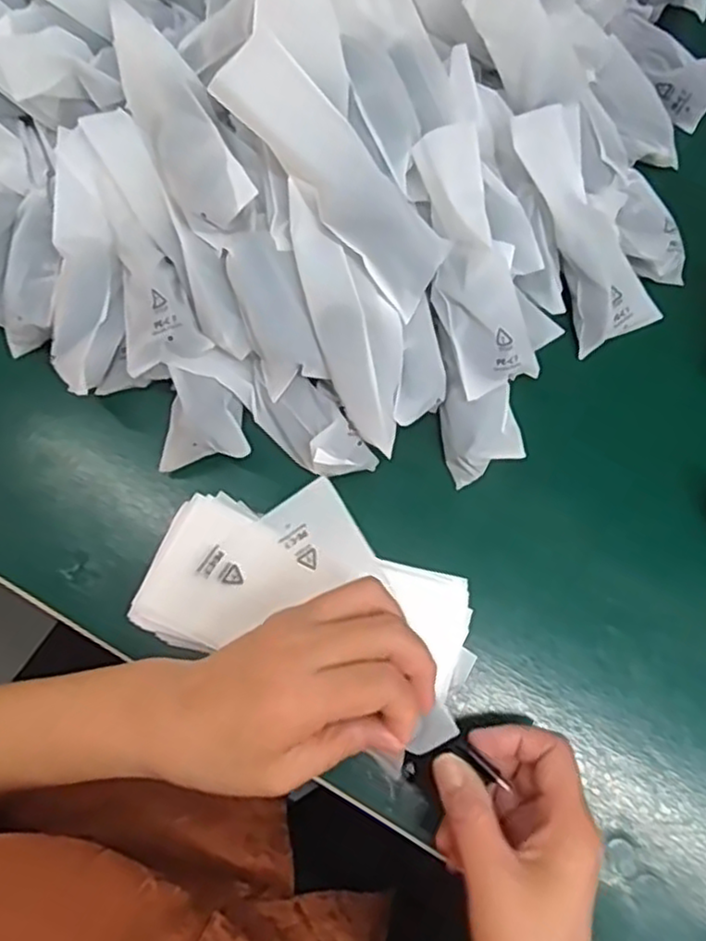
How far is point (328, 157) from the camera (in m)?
0.35
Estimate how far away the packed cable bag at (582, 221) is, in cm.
42.9
